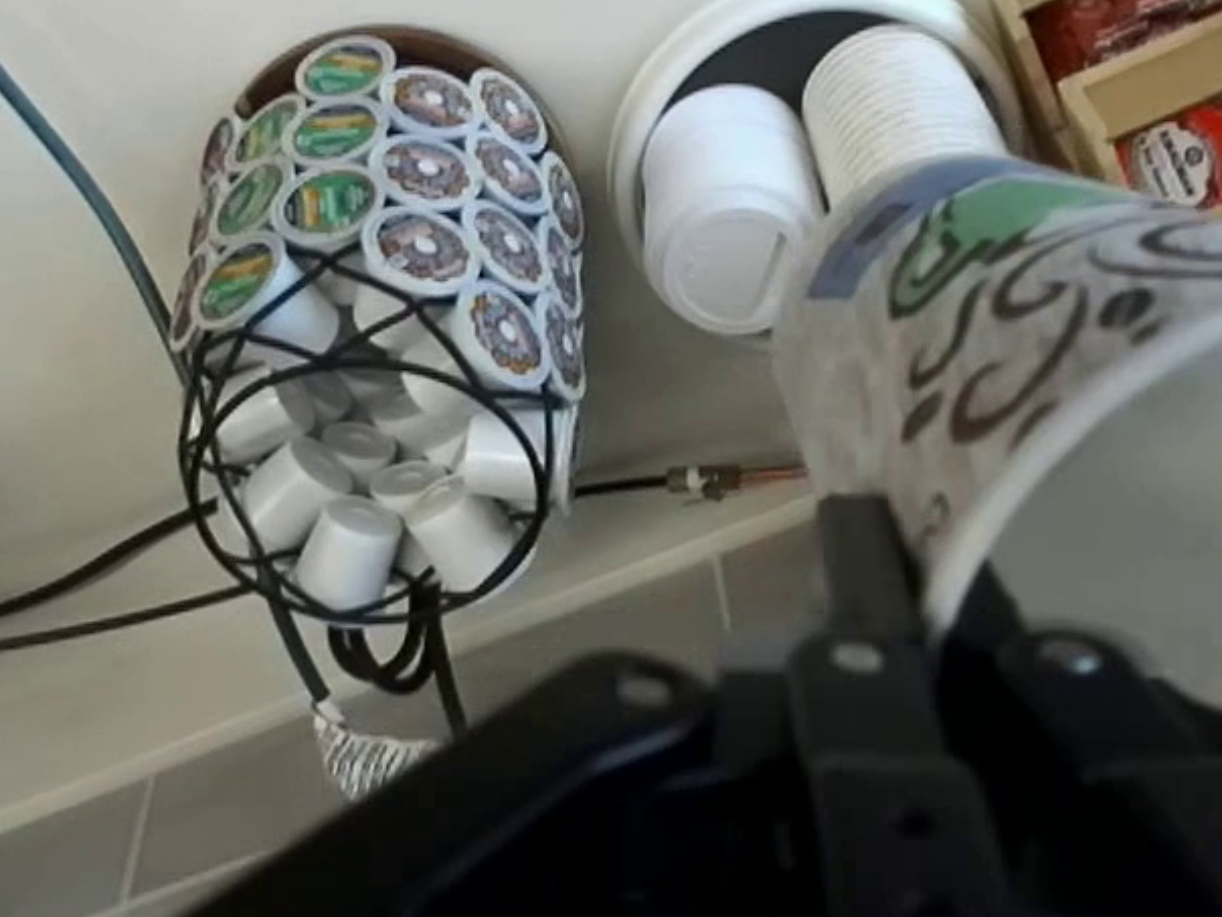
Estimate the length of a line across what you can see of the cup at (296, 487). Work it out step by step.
Actual size ≈ 4.9 cm
Opposite edges: (250, 529), (332, 456)
Size in pixels = √((332 - 250)² + (529 - 456)²) = 110 px
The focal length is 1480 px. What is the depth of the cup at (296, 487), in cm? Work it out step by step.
Depth = focal length · actual size / size in pixels = 1480 · 4.9 / 110 = 65.9 cm
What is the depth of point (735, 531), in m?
0.87
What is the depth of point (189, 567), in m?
0.99
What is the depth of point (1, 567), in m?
1.00
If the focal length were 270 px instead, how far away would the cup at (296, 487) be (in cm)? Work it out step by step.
Depth = focal length · actual size / size in pixels = 270 · 4.9 / 110 = 12.0 cm
